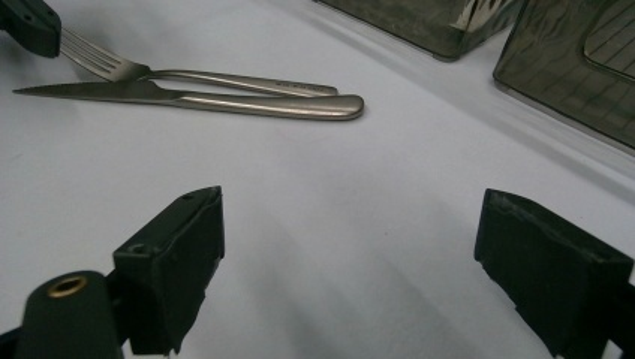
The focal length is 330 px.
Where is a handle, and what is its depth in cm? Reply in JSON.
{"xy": [327, 108], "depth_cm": 18.2}
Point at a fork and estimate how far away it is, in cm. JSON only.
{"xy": [113, 68], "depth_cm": 22.5}
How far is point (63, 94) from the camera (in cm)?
20.9
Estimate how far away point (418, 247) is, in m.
0.131
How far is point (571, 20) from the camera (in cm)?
14.7
